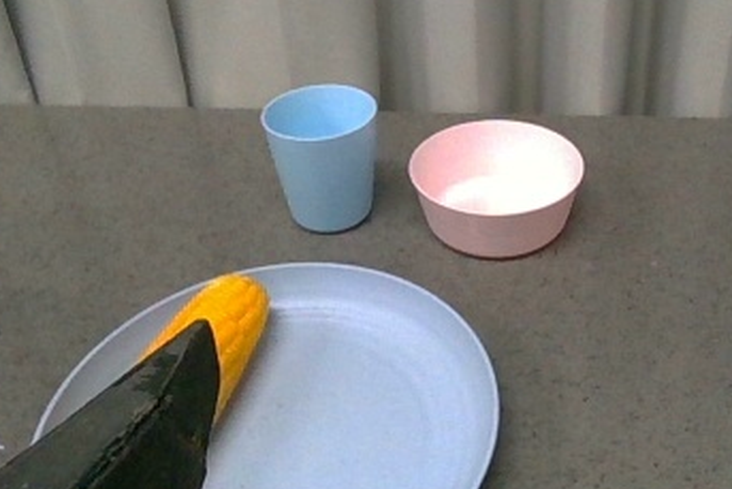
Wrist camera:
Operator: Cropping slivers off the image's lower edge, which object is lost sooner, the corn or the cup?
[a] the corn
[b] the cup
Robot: [a]
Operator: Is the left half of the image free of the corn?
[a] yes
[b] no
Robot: [b]
